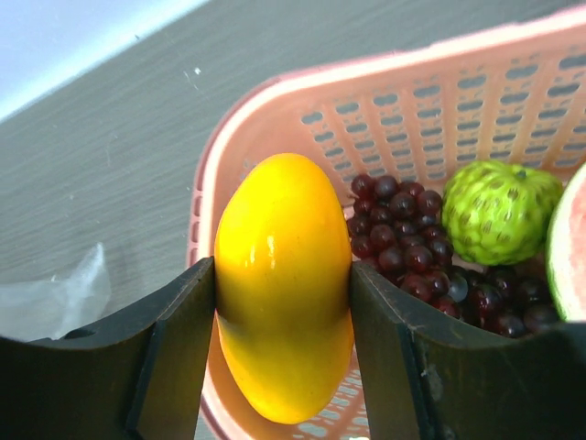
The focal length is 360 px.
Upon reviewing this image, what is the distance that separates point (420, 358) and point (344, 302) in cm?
6.9

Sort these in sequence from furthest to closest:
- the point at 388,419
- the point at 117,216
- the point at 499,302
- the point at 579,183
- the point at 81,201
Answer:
the point at 81,201, the point at 117,216, the point at 499,302, the point at 579,183, the point at 388,419

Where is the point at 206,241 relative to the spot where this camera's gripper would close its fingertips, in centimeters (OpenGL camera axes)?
(-4.0, 0.9, -3.9)

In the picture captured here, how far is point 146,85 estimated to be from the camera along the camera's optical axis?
0.508m

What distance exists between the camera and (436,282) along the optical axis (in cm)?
22.0

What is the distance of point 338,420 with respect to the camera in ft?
0.624

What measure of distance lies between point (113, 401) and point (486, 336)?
71 mm

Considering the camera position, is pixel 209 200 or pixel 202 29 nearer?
pixel 209 200

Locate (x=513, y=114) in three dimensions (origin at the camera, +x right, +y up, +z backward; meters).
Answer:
(0.131, 0.064, -0.208)

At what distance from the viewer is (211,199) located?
7.66 inches

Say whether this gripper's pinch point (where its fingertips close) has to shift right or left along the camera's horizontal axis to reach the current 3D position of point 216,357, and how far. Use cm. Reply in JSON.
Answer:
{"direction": "left", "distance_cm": 3.4}

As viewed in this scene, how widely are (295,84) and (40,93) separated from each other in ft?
2.081

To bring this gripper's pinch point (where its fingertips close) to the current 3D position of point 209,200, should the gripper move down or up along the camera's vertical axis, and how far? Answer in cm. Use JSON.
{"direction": "up", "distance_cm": 3.1}

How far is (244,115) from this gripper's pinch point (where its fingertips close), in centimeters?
9.5

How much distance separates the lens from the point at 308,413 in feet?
0.474

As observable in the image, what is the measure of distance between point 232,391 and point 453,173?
22.9cm

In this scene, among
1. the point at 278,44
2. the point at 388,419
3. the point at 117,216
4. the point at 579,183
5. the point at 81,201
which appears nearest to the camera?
the point at 388,419

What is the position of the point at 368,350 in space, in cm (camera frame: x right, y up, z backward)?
(2.5, -3.9, -11.2)

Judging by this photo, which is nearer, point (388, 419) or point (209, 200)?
point (388, 419)

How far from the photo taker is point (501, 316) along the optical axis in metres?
0.227

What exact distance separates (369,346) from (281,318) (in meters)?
0.032

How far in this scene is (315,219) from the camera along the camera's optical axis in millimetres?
129

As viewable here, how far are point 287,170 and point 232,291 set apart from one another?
0.163 ft

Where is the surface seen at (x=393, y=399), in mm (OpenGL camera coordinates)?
(26, -42, -87)

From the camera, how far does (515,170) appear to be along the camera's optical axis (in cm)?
23.8

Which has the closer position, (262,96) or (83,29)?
(262,96)

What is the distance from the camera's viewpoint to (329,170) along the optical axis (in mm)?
273
